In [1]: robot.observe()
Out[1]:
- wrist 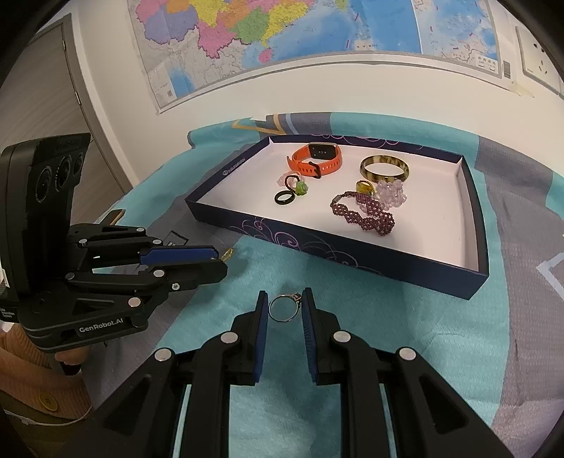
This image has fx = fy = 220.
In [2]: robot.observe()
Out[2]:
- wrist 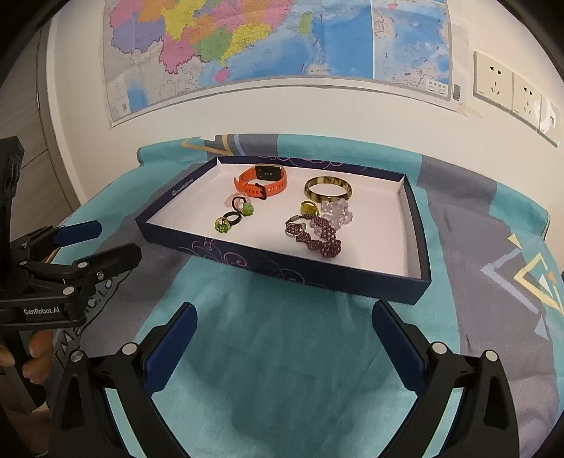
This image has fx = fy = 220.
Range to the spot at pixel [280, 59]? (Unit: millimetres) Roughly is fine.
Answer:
roughly 270 millimetres
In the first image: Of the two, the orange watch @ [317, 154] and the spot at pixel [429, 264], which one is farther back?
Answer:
the orange watch @ [317, 154]
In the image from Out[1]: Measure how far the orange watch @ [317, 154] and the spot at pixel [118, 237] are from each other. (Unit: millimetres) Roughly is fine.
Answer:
roughly 262 millimetres
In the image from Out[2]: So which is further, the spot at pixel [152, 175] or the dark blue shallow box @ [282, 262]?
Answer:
the spot at pixel [152, 175]
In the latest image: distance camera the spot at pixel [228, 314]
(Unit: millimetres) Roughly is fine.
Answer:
roughly 157 millimetres
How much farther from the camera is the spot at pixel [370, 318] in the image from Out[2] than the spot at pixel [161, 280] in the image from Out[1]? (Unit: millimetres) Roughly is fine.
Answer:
34 millimetres
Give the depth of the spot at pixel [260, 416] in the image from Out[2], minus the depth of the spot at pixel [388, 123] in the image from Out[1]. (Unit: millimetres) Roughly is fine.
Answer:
-174 millimetres
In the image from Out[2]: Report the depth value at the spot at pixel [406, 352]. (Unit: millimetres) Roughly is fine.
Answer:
roughly 68 millimetres
